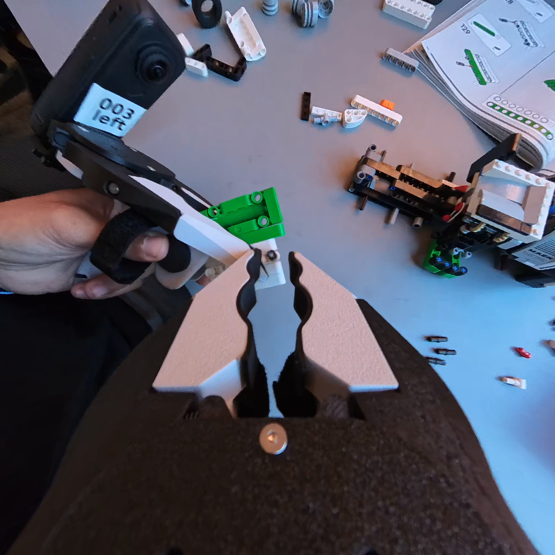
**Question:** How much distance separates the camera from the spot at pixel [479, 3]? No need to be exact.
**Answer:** ~11 inches.

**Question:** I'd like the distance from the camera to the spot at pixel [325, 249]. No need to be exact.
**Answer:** ~9 inches.

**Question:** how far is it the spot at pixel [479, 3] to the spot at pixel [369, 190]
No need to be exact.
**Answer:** ~11 inches.

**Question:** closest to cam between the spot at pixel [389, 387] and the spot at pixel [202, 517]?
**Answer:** The spot at pixel [202, 517].

